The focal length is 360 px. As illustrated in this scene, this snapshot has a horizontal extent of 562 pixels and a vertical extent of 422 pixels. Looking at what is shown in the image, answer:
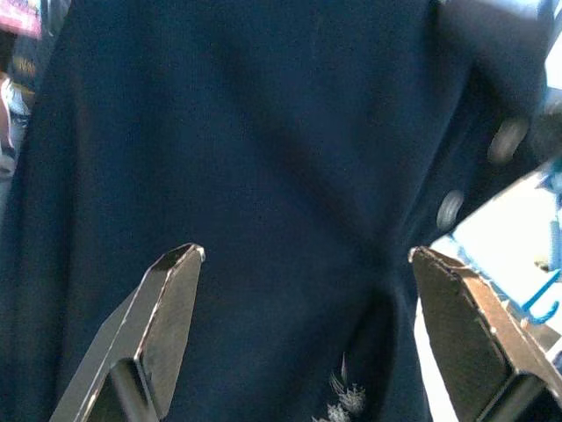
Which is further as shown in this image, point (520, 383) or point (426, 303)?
point (426, 303)

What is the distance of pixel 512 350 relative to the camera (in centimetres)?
6.7

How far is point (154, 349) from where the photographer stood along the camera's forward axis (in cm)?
7.4

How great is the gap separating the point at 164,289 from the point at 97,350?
1.9cm

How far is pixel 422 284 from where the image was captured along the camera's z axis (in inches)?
4.21

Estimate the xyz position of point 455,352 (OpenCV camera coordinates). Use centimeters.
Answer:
(4.2, 3.5, 8.6)

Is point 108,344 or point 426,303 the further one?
point 426,303

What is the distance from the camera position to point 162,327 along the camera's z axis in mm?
78

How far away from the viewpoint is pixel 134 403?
68mm

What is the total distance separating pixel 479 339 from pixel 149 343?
0.068m

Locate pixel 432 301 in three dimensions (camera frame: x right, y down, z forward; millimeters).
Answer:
(42, 26, 99)

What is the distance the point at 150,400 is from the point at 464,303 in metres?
0.071

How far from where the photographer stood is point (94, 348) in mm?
67

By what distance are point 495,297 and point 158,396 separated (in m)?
0.076

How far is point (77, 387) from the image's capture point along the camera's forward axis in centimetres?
6.3

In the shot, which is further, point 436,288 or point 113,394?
point 436,288

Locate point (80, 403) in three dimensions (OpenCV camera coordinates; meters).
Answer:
(-0.035, 0.034, 0.062)

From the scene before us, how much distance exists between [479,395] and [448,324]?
0.017 metres

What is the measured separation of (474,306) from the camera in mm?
77

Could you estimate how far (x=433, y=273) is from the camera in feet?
0.330
